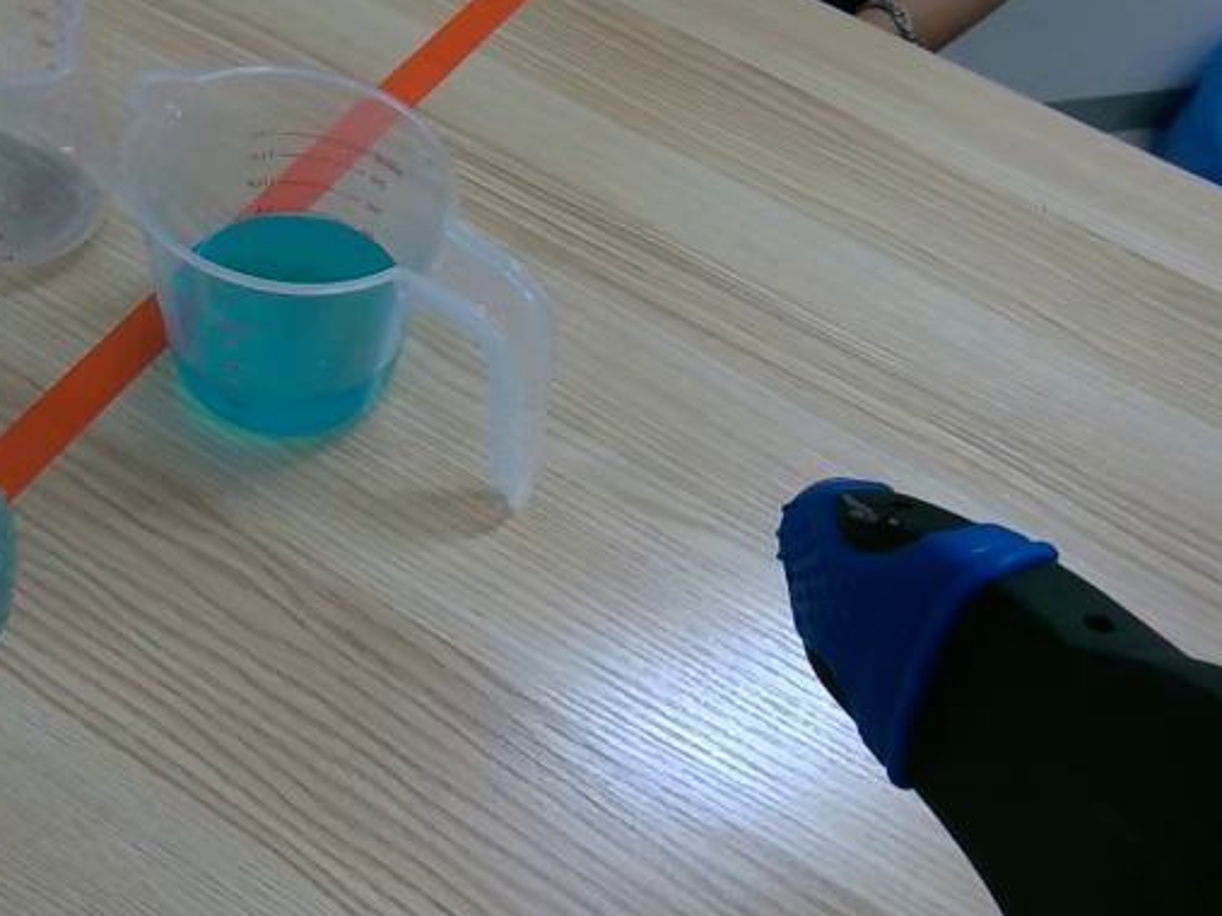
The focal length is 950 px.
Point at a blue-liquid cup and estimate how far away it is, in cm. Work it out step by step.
Position in the image: (290, 194)
Endpoints: (291, 434), (385, 98)
Size in the image = sqrt((385 - 291)**2 + (434 - 98)**2) = 349 px
True size ~ 11.1 cm
Distance = focal length * true size / size in the image = 950 * 11.1 / 349 = 30.2 cm
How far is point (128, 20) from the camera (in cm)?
41.7
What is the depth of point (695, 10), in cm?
47.1
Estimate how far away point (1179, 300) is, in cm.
41.5
